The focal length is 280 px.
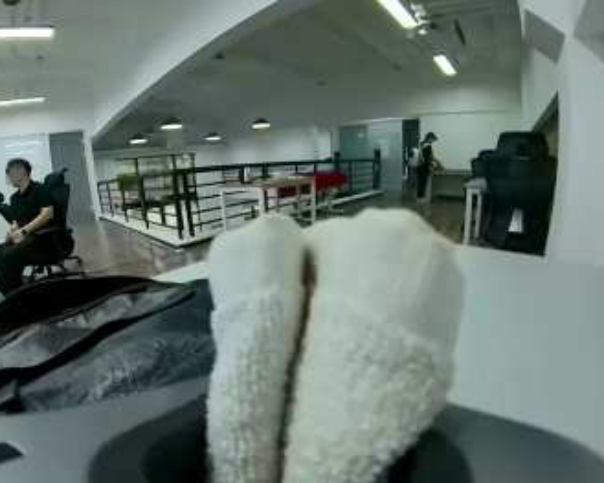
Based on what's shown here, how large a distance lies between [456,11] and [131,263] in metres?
4.872

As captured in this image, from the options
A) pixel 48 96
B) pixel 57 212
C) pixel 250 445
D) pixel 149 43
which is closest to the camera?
pixel 250 445

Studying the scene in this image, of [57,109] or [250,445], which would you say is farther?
[57,109]

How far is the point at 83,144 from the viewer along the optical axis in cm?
471.9

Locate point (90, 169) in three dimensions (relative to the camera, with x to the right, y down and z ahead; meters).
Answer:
(-4.499, -1.532, 4.902)

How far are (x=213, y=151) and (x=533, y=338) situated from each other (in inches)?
211.71

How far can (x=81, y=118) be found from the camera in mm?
4583

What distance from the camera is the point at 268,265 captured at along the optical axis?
7.1 cm

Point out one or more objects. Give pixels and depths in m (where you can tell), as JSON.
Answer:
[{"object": "folded white cloth", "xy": [331, 355]}, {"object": "black leather backpack", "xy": [74, 336], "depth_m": 0.164}]

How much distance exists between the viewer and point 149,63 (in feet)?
9.584

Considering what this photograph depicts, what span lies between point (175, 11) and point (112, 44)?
96.56 inches

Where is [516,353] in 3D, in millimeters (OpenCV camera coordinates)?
(233, 121, 247)

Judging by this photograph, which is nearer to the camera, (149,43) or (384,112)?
(149,43)

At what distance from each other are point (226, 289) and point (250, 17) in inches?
96.31

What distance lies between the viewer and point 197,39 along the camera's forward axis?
221.2 centimetres

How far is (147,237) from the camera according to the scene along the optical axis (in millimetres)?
3964

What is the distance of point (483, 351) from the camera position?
0.260 metres

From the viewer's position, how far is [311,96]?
5.259 meters
